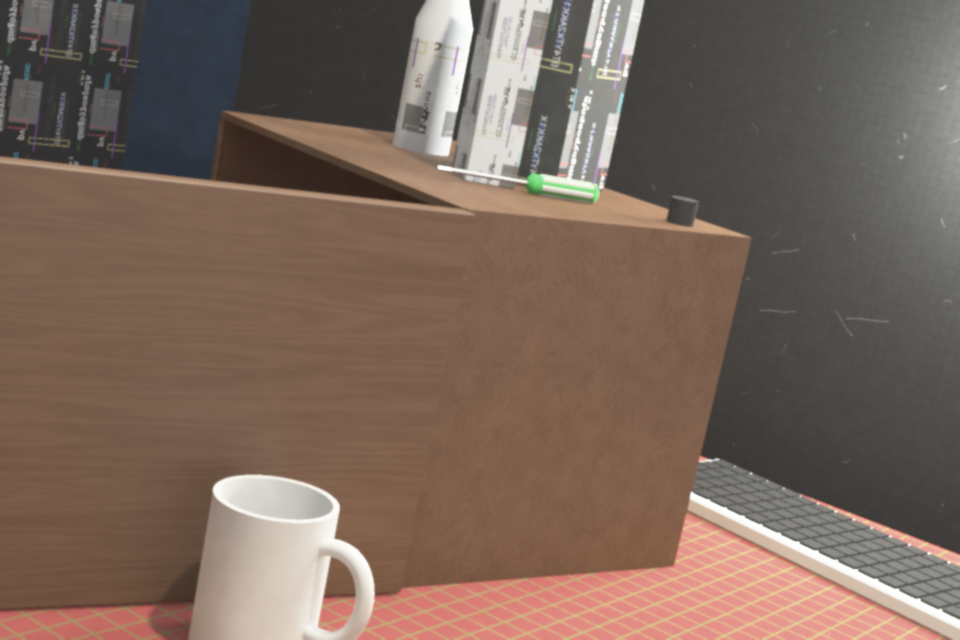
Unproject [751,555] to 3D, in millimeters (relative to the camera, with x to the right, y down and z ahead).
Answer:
(219, 190, 1225)

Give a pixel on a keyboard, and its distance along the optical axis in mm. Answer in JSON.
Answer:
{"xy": [831, 545], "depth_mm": 1236}

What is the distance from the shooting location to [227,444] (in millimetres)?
908

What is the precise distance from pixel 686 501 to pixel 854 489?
0.394 meters

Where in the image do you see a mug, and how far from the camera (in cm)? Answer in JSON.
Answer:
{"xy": [272, 563], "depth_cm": 83.9}

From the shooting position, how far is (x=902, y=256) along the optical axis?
1.441 m

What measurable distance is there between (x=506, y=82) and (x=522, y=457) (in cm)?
27.2

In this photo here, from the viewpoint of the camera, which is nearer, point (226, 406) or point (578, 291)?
point (226, 406)

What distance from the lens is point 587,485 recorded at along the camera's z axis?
1086 millimetres

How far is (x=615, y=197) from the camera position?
1.197 meters

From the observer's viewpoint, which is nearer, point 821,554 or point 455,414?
point 455,414

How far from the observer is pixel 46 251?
2.694ft

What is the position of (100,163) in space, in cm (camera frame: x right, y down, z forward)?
(-90.6, -37.4, 362.0)

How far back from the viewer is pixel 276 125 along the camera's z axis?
1.225 metres

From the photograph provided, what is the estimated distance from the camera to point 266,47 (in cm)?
193.2

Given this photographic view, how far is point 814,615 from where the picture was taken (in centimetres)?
111.9

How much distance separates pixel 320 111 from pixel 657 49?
0.483 m

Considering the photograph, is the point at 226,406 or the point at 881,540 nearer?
the point at 226,406

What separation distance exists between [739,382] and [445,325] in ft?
2.161
